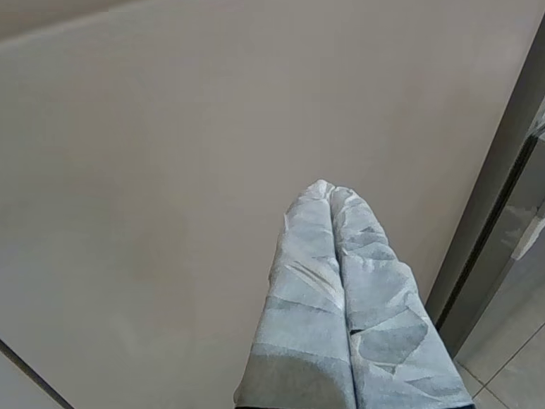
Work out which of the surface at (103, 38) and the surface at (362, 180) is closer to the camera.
surface at (103, 38)
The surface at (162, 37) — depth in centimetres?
18.6
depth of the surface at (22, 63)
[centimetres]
15.8
